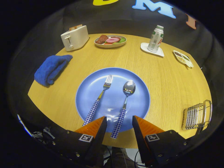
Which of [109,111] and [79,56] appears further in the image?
[79,56]

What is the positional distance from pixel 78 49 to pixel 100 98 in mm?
382

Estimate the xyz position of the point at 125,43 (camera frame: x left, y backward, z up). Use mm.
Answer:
(-65, -352, 260)

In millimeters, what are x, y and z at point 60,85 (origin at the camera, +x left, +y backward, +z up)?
(213, -253, -6)

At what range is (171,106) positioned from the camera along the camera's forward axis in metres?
0.166

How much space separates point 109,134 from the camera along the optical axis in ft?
0.493

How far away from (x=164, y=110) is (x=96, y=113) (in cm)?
19.4

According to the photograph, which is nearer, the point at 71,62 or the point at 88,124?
the point at 88,124

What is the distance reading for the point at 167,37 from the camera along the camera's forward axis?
350 millimetres

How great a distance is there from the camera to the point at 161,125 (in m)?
0.142

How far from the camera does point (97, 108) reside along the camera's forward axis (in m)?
0.188

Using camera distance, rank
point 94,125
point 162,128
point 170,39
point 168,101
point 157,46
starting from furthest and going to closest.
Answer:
point 170,39 → point 157,46 → point 168,101 → point 162,128 → point 94,125

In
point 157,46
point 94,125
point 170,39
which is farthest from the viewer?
point 170,39

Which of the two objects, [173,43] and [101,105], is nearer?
[101,105]

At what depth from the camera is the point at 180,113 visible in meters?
0.143

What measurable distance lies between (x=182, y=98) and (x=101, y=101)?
27.5 cm

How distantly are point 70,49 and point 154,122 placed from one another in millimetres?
555

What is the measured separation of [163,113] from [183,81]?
0.650 ft

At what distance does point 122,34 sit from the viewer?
1.595 ft

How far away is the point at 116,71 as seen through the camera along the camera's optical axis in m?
0.237

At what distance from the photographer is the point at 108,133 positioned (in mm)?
152

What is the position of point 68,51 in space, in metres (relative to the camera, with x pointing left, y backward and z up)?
(0.285, -0.373, 0.238)

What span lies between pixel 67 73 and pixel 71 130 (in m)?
0.250
